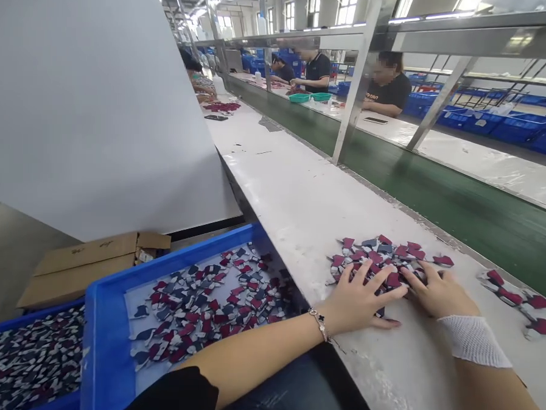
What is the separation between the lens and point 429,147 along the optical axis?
903 mm

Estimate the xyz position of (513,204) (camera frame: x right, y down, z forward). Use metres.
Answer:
(0.847, -0.002, 0.577)

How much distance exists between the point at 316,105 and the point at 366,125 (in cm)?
63.3

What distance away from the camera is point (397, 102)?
153.0 centimetres

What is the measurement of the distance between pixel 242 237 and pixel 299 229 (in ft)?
0.87

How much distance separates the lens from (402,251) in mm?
418

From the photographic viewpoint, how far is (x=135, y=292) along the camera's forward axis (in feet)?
2.14

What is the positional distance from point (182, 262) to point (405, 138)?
1.29m

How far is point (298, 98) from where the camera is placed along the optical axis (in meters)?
1.56

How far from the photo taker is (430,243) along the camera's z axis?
1.474 ft

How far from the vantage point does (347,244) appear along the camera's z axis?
1.516 feet

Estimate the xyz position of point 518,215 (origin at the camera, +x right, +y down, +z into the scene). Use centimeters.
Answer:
(80.7, 4.6, 53.6)

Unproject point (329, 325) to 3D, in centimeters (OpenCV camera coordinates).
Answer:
(9.4, 26.3, 30.9)

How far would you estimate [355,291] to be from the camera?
1.109 feet

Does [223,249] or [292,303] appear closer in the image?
[292,303]

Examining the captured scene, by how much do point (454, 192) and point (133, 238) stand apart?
5.237ft

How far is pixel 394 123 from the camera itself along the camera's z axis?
117.7 centimetres

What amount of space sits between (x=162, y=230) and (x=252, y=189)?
879 mm

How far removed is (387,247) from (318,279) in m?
0.20
